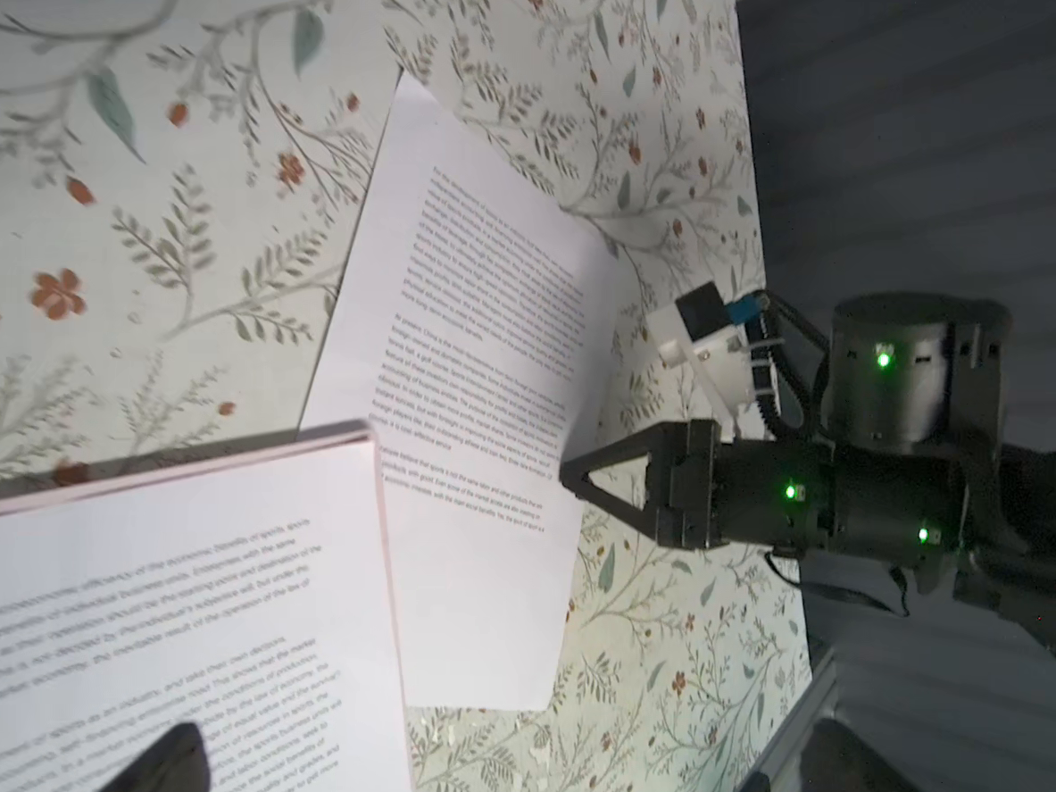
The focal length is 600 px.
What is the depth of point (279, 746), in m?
0.265
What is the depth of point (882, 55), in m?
0.577
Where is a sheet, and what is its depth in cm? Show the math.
Pixel: (476, 308)
Edges: (405, 685), (497, 153)
Size in pixels = sqrt((497 - 405)^2 + (685 - 153)^2) = 540 px
Real size ≈ 28.9 cm
Depth = focal length * real size / size in pixels = 600 * 28.9 / 540 = 32.1 cm
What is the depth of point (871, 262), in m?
0.618
